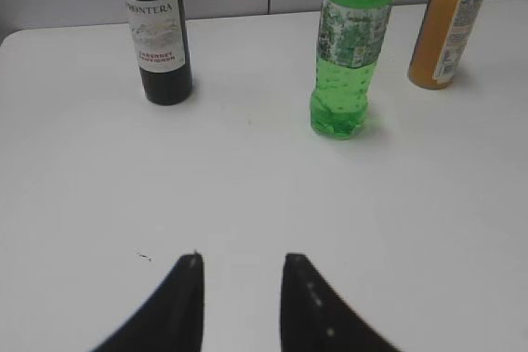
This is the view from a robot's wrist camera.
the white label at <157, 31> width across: 2.2 inches.
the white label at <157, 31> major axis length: 3.2 inches.
